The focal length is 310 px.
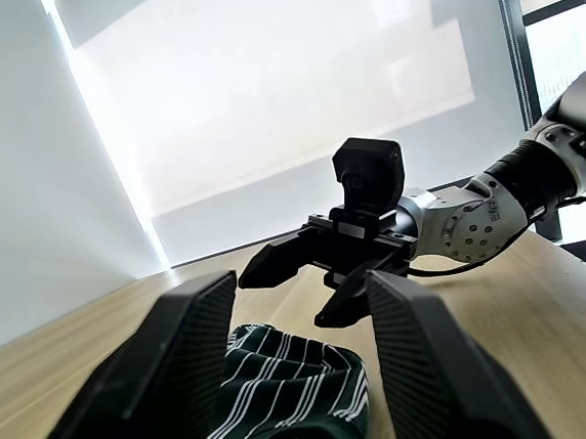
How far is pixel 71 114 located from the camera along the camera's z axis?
854mm

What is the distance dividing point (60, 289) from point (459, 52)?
1048 mm

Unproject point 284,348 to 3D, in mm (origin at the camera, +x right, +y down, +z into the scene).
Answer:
(-7, 104, 241)

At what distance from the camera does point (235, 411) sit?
7.44 inches

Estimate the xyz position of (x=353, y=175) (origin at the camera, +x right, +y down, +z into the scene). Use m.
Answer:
(0.044, -0.031, 0.225)

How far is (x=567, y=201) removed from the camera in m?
0.272

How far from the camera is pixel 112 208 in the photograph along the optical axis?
88.8 cm

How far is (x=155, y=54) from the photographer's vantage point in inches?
33.28

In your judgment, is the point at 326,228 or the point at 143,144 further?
the point at 143,144

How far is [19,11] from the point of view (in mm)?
795

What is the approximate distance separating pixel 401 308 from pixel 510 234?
25.0cm

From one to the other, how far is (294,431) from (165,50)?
0.932m

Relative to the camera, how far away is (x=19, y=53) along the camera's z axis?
30.53 inches

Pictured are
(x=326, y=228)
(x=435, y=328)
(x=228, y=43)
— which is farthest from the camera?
(x=228, y=43)

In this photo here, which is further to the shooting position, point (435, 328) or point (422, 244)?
point (422, 244)

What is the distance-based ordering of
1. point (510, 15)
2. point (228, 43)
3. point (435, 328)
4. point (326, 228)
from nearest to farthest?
point (435, 328) < point (326, 228) < point (510, 15) < point (228, 43)

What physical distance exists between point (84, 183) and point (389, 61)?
2.697ft

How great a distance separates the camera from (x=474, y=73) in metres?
0.704

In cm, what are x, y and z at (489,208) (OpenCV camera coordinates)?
(16.6, -0.9, 26.3)

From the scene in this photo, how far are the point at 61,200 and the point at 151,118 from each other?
12.21 inches

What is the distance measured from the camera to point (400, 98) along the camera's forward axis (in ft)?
2.458

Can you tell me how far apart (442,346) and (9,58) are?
1057 mm

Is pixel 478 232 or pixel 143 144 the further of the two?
pixel 143 144
